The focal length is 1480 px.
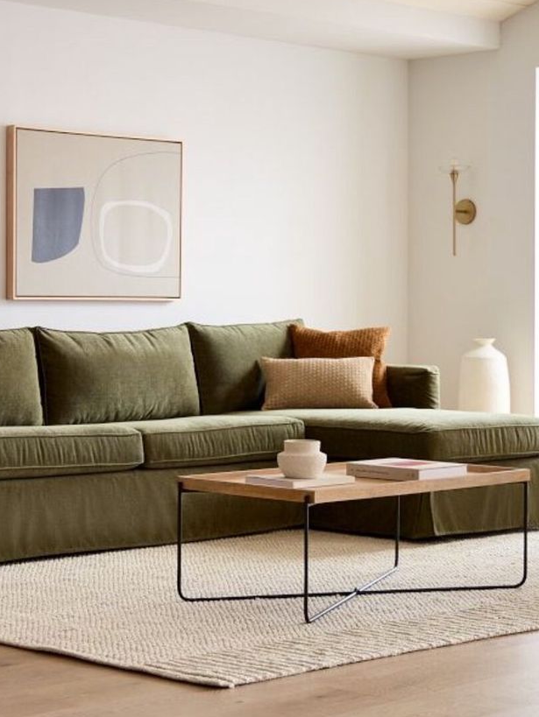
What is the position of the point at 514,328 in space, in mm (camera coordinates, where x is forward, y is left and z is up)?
(7332, -1214, 147)

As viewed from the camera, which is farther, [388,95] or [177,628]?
[388,95]

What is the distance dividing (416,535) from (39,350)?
1660mm

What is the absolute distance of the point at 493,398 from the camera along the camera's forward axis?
23.2 ft

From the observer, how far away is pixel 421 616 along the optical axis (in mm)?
4112

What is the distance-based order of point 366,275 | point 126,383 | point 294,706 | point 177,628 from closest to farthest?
point 294,706 → point 177,628 → point 126,383 → point 366,275

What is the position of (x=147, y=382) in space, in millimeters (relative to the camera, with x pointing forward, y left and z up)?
(6061, 499, -97)

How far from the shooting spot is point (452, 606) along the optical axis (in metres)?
4.27

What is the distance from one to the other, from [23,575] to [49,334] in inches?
53.2

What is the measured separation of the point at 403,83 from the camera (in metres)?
7.70

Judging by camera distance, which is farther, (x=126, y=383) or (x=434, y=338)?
(x=434, y=338)

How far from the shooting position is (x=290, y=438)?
586 centimetres

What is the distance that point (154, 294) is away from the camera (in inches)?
262

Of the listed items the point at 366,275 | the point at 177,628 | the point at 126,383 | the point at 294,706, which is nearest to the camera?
the point at 294,706

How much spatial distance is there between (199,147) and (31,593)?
295 centimetres

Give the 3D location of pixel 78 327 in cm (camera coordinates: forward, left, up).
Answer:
(643, 83, 13)

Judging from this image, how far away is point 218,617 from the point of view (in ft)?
13.5

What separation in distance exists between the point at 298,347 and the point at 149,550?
1634mm

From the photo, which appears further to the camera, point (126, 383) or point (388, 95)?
point (388, 95)

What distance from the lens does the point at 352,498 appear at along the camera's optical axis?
160 inches

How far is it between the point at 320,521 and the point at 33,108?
6.95 ft

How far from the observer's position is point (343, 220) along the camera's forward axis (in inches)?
294

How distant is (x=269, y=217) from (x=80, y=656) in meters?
3.85
